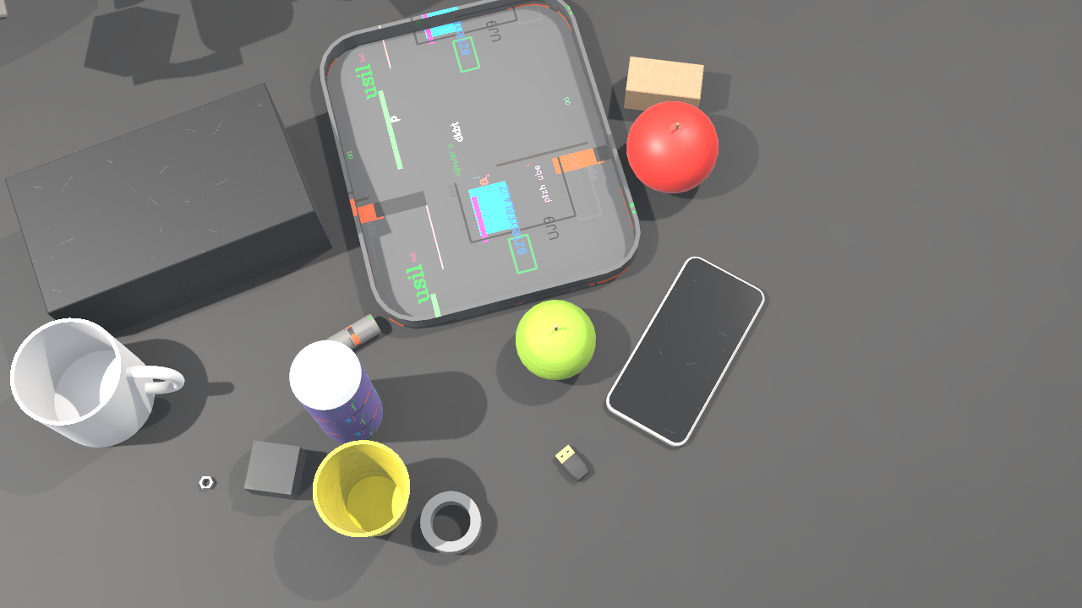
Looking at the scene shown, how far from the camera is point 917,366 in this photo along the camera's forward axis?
1.074m

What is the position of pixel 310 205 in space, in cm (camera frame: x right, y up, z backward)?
(-18.5, 7.9, -102.7)

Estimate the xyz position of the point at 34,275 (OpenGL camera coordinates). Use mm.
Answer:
(-437, 24, -1104)

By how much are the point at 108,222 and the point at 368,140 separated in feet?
0.777

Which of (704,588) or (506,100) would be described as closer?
(704,588)

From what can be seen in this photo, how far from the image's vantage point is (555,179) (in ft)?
3.687

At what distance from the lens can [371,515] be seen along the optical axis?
103.6 cm

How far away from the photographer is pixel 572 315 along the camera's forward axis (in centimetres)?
103.1

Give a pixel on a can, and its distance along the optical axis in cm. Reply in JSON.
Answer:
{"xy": [336, 391], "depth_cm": 93.3}

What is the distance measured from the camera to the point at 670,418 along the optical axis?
3.457ft

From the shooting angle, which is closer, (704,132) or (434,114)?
(704,132)

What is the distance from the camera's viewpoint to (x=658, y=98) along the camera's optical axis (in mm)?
1119

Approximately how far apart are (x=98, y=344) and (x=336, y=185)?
241mm

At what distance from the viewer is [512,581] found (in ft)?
3.356

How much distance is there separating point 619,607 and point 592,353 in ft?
0.669

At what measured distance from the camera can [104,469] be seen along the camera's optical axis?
1.053m

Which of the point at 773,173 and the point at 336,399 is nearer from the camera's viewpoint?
the point at 336,399

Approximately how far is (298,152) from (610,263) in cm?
29.5
